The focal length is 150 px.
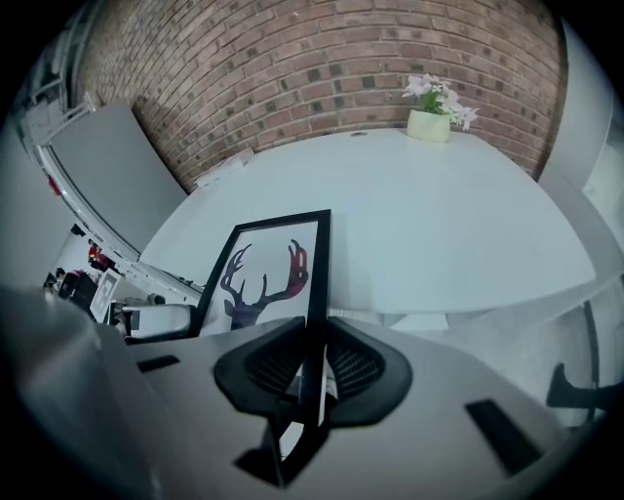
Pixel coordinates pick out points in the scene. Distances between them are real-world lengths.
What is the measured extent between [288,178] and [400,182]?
23.9cm

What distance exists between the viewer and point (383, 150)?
1.019ft

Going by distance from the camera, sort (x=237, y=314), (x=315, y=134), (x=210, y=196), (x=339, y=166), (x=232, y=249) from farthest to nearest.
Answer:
(x=315, y=134)
(x=210, y=196)
(x=339, y=166)
(x=232, y=249)
(x=237, y=314)

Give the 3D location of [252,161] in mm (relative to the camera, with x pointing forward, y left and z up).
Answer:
(522, 260, 335)

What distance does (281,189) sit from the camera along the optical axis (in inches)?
11.59

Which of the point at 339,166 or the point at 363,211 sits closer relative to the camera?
the point at 363,211

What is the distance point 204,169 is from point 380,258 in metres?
1.035

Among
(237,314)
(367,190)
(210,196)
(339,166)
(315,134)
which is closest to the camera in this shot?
(237,314)

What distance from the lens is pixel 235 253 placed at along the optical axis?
176 millimetres

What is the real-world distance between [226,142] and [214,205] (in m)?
0.480

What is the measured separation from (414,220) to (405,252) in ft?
0.181

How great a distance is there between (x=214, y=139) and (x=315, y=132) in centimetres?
51.2

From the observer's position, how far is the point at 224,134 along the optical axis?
53.6 centimetres

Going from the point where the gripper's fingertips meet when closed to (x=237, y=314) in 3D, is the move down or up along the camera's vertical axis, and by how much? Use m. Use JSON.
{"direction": "down", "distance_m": 0.022}

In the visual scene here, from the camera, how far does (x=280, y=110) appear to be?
452 mm

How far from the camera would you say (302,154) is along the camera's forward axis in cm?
41.0

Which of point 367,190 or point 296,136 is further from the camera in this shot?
point 296,136

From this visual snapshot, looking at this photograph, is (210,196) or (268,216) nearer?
(268,216)

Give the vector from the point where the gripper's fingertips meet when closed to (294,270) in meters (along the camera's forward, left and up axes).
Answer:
(0.042, 0.015, 0.025)

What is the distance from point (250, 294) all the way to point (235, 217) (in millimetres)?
193

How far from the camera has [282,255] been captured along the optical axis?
0.159 metres

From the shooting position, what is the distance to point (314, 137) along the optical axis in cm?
52.8

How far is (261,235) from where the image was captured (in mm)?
186

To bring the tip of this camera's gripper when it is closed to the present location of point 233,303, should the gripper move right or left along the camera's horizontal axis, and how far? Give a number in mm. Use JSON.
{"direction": "left", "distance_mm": 83}

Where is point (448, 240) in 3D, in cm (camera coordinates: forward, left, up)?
(14.0, -15.8, 0.4)

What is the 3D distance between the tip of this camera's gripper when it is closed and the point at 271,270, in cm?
6.6

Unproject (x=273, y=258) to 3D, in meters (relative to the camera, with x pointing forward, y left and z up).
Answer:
(0.159, 0.047, -0.016)
